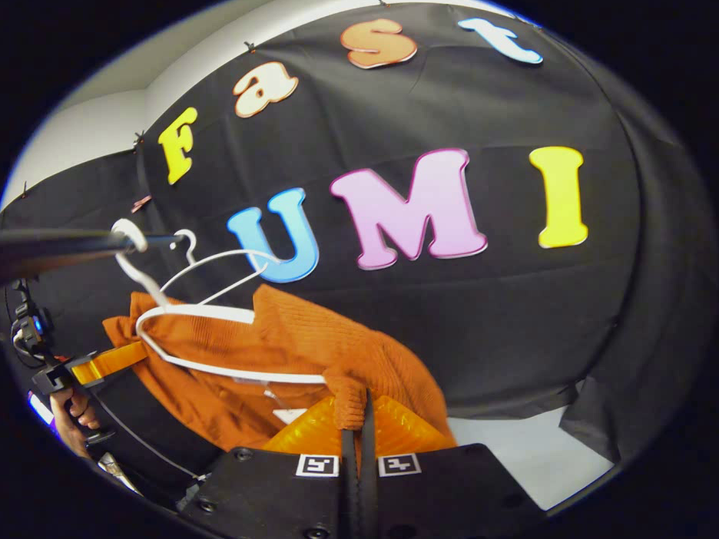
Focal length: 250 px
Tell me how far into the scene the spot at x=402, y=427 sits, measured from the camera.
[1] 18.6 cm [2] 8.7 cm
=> [2] 8.7 cm
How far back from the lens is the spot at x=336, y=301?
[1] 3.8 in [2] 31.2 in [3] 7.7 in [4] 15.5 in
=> [2] 31.2 in
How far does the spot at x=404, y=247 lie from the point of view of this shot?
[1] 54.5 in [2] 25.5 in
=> [2] 25.5 in
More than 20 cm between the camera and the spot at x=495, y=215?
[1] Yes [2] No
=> [1] Yes
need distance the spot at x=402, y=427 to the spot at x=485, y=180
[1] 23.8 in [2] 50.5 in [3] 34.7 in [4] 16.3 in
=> [1] 23.8 in
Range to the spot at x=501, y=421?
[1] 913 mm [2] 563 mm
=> [1] 913 mm
